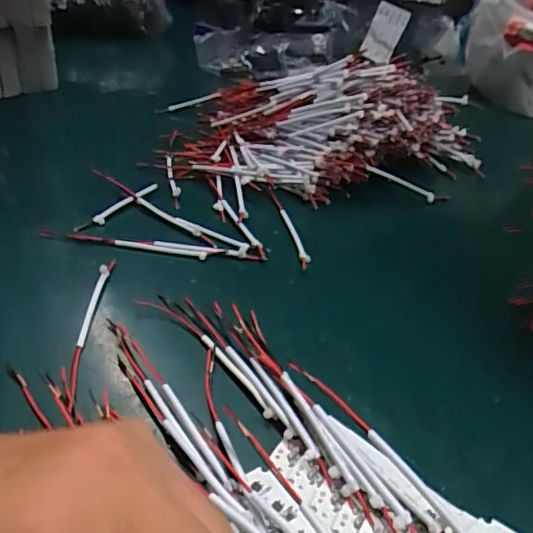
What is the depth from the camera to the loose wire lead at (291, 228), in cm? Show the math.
Edge pixels: (269, 186), (306, 269)
True span across the view ≈ 8.1 cm
Span in pixels = √((306 − 269)² + (269 − 186)²) = 91 px
Focal length ≈ 530 px
Distance from the camera = focal length × true span ÷ span in pixels = 530 × 8.1 ÷ 91 = 47.2 cm
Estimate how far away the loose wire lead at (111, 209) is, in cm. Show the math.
Edge pixels: (78, 231), (155, 183)
True span across the view ≈ 8.0 cm
Span in pixels = √((155 − 78)² + (231 − 183)²) = 91 px
Distance from the camera = focal length × true span ÷ span in pixels = 530 × 8.0 ÷ 91 = 46.6 cm
